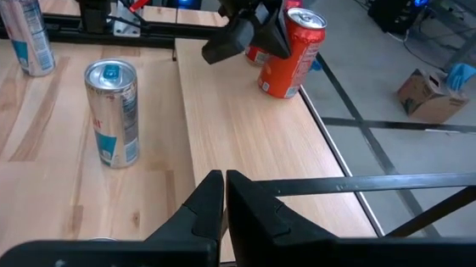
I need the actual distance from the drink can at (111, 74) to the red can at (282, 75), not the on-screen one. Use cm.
25.0

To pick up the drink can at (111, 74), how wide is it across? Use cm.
4.7

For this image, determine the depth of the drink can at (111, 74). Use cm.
28.1

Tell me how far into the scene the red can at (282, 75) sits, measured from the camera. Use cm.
40.9

